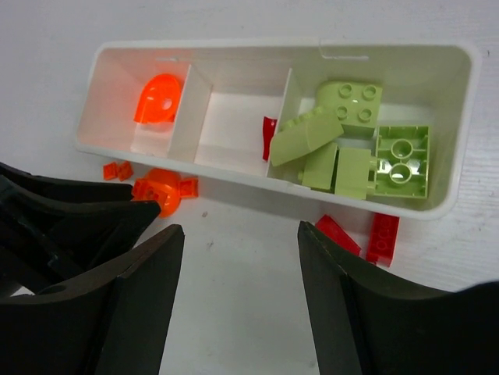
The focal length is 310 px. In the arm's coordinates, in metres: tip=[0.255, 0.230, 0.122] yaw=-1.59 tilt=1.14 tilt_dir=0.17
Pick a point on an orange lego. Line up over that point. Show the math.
Orange lego: pixel (160, 97)
Going straight down, the gripper lands at: (295, 241)
Offset right in the picture ~ -0.114 m
Offset up in the picture ~ 0.133 m
Picture right, in the arm's axes = (cos(yaw), sin(yaw)) = (cos(-1.59), sin(-1.59)) = (-0.019, -1.000)
Picture up, in the arm's axes = (-sin(yaw), cos(yaw)) = (1.000, -0.019)
Move = offset right * picture right + offset up * picture up = -0.114 * (-0.019, -1.000) + 0.133 * (1.000, -0.019) = (0.135, 0.111) m
Goal = tip + move = (0.255, 0.230) + (0.135, 0.111) = (0.390, 0.341) m
Distance to move = sqrt(0.135**2 + 0.111**2) = 0.175 m
Already lined up (within 0.02 m)? 0.175 >= 0.02, so no
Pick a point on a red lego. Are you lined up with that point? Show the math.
Red lego: pixel (385, 224)
Going straight down, the gripper lands at: (295, 241)
Offset right in the picture ~ 0.065 m
Offset up in the picture ~ 0.008 m
Picture right, in the arm's axes = (cos(yaw), sin(yaw)) = (cos(-1.59), sin(-1.59)) = (-0.019, -1.000)
Picture up, in the arm's axes = (-sin(yaw), cos(yaw)) = (1.000, -0.019)
Move = offset right * picture right + offset up * picture up = 0.065 * (-0.019, -1.000) + 0.008 * (1.000, -0.019) = (0.007, -0.065) m
Goal = tip + move = (0.255, 0.230) + (0.007, -0.065) = (0.262, 0.165) m
Distance to move = sqrt(0.007**2 + (-0.065)**2) = 0.065 m
Lined up (within 0.02 m)? 0.065 >= 0.02, so no
